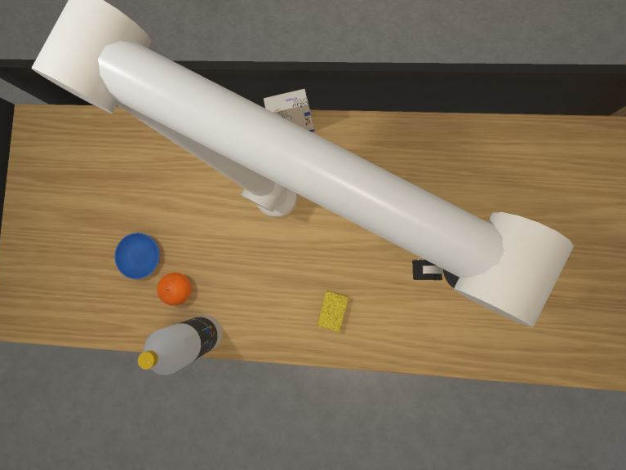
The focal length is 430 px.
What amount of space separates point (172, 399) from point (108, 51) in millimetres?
1858

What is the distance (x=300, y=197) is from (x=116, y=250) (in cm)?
47.9

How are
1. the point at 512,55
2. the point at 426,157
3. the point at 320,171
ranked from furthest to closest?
the point at 512,55 > the point at 426,157 > the point at 320,171

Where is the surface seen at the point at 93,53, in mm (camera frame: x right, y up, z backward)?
(-202, 167, -389)

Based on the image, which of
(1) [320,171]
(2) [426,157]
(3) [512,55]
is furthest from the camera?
(3) [512,55]

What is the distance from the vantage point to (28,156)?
1129 mm

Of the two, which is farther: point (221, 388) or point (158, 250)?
point (221, 388)

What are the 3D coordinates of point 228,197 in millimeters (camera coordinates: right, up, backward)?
(-212, 94, -1075)

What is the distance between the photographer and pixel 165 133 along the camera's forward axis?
547mm

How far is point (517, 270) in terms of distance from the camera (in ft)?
1.25

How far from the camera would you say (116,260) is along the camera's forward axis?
41.63 inches

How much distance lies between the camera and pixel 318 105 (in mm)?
1185

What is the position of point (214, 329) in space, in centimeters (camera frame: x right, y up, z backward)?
(-23.1, -22.1, -99.8)

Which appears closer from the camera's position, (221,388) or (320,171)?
(320,171)

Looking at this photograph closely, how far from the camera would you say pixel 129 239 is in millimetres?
1071

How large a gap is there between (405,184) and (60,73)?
33.1 centimetres

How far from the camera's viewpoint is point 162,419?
6.366ft

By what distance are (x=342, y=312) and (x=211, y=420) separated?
1242 millimetres

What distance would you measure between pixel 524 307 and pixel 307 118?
70.4 cm

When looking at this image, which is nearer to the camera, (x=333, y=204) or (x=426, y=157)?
(x=333, y=204)

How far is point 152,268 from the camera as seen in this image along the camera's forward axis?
1064mm

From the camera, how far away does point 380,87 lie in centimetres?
104.5

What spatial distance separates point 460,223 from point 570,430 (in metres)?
1.88
